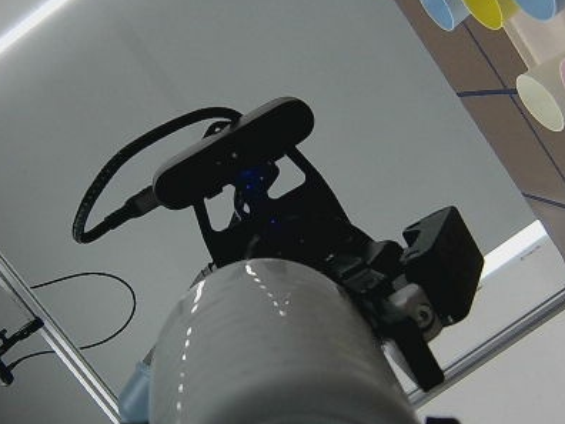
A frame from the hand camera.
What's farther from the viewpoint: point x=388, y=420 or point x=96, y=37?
Point x=96, y=37
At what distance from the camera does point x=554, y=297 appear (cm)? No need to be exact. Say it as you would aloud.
One hundred forty centimetres
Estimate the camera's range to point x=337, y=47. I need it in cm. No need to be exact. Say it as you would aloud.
Two hundred thirty-five centimetres
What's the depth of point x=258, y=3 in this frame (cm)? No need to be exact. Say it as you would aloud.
Two hundred thirty centimetres
